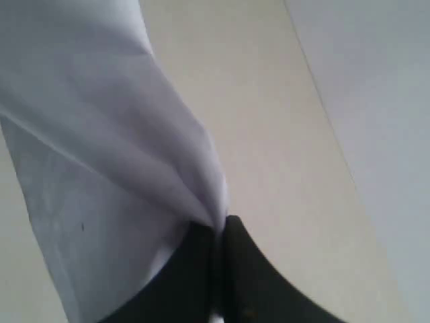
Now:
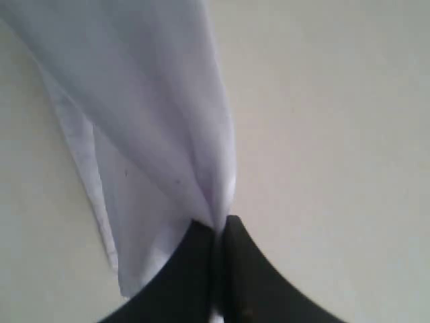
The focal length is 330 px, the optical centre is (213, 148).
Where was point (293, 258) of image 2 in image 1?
hidden
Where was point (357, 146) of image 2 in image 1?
[250, 217]
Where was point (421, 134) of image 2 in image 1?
[294, 212]
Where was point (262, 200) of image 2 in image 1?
hidden
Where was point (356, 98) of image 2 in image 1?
[249, 184]
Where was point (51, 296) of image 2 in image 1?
out of view
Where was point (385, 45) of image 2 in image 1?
[267, 150]
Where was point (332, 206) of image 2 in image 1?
hidden
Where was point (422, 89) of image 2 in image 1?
[293, 181]
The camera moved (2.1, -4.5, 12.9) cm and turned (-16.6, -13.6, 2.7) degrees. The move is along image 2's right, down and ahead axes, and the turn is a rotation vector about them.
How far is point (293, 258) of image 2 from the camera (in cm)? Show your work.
Match in image 1: hidden, so can't triangulate
Estimated depth ≈ 36.0 cm
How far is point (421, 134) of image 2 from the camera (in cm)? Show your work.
Match in image 1: (294, 212)
Lens distortion: small
Without the rotation = (294, 212) rotated by (16.6, 13.6, -2.7) degrees = (384, 110)
Shift in x = 384 - 421 = -37 px
Pixels from centre = 384 - 213 = 171 px
Depth = (focal length · move right - pixels from centre · move ahead) / shift = (330 · 2.1 - 171 · 12.9) / (-37) = (693 - 2205.9) / (-37) = -1512.9 / (-37) = 40.9 cm
